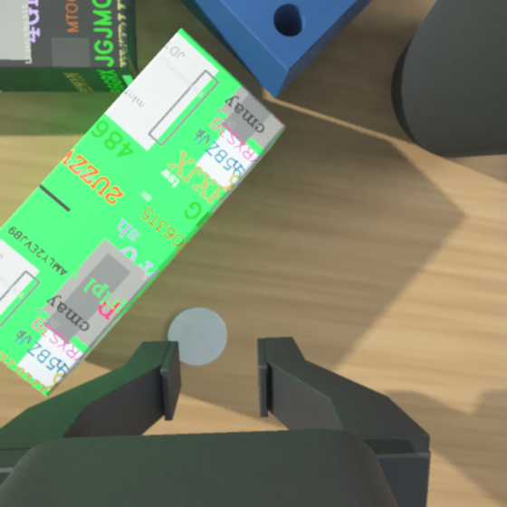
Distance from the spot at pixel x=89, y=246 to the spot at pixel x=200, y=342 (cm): 6.7 centimeters
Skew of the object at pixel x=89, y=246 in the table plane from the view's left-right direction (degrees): 49 deg
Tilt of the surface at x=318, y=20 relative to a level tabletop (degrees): 0 deg
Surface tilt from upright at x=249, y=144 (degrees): 90 deg
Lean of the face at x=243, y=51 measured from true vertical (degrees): 0 deg
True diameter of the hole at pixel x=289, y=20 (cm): 1.1 centimeters
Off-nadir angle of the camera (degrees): 6 deg
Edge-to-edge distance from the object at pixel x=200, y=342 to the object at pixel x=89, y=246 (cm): 1.7 centimeters
